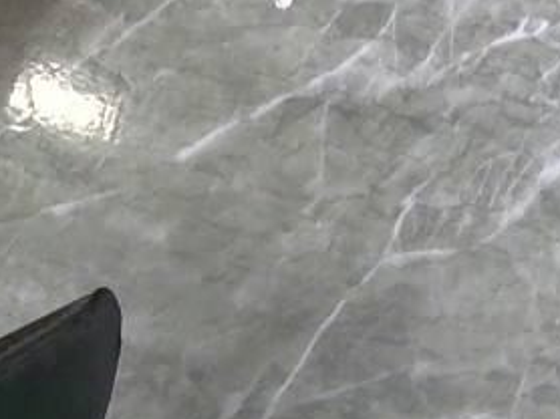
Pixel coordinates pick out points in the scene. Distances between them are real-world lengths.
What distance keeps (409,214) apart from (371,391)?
0.07 metres

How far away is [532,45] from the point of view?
30.3 centimetres

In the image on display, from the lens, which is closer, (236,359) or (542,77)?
(236,359)

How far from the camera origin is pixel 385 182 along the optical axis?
29.1 centimetres

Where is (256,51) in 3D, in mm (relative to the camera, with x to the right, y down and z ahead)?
(-7, -55, 278)

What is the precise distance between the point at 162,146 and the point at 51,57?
44mm

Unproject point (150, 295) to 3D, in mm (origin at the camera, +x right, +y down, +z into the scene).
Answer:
(-43, 29, 273)

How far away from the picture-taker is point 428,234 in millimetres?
296

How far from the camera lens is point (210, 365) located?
27.9cm

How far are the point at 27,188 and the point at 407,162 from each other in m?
0.13

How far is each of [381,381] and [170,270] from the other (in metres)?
0.09

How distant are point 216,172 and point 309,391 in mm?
86

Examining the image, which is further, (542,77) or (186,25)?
(542,77)

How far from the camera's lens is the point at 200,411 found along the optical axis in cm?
27.8

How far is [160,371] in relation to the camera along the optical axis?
0.28 meters

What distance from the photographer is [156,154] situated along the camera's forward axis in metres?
0.27

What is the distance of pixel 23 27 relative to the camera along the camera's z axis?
26.0cm

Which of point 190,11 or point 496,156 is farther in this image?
point 496,156

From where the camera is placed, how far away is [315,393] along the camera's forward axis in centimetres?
28.8

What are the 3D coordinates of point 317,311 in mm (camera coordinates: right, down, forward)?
(14, 37, 287)

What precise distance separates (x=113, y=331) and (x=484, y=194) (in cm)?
18.5
